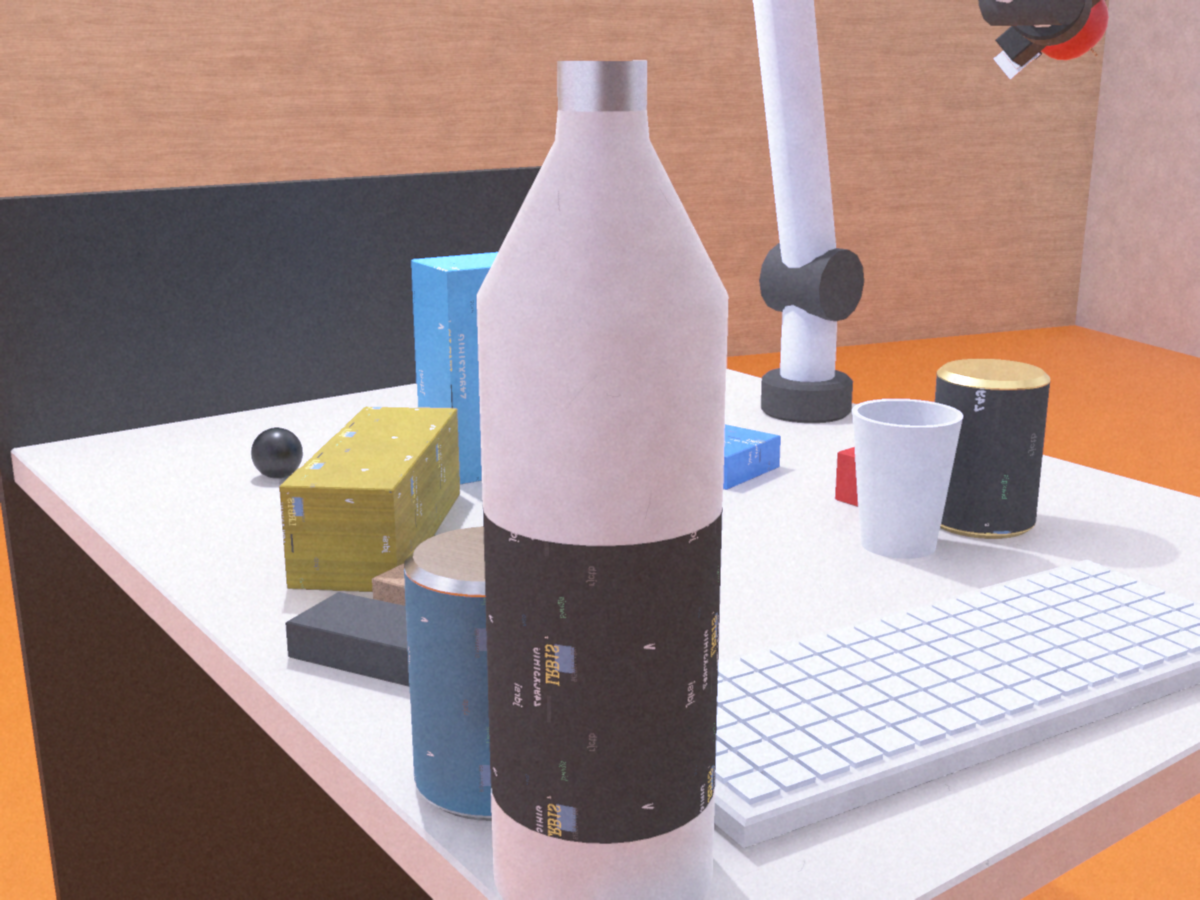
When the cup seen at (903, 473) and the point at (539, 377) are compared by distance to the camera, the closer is the point at (539, 377).
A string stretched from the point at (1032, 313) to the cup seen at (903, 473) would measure 158 inches.
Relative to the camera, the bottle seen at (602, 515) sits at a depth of 17 inches.
